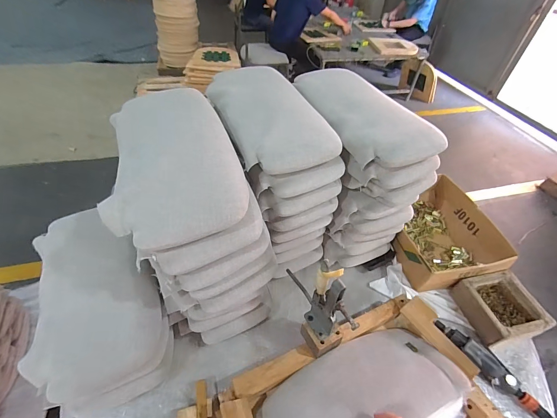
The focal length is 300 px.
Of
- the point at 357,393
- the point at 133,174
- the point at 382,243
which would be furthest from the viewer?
the point at 382,243

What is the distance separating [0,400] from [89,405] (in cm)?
105.5

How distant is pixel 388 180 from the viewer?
0.649 metres

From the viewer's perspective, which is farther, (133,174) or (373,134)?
(373,134)

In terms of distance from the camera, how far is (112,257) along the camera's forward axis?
26.49 inches

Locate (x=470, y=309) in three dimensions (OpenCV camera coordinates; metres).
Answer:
(0.512, 0.268, 0.786)

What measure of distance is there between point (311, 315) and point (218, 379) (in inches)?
10.03

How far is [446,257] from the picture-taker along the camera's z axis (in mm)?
940

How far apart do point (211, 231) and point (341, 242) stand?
473mm

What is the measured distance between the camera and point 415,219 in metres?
1.059

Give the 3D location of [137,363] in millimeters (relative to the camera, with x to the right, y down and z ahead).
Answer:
(-270, 296, 565)

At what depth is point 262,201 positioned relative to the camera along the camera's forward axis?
65.3 centimetres

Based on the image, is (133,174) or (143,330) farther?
(143,330)

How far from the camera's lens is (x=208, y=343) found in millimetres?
710

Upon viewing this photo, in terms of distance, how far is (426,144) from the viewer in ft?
2.094

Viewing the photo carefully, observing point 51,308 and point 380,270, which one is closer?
point 51,308

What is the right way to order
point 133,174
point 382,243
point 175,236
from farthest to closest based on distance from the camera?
1. point 382,243
2. point 133,174
3. point 175,236

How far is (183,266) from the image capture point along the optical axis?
0.483m

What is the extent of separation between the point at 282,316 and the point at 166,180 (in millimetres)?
480

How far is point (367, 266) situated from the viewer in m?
0.902

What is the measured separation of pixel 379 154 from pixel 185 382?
0.672m

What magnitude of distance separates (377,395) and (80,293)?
635 mm

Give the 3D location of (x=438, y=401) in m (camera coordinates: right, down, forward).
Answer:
(0.311, 0.374, 0.572)
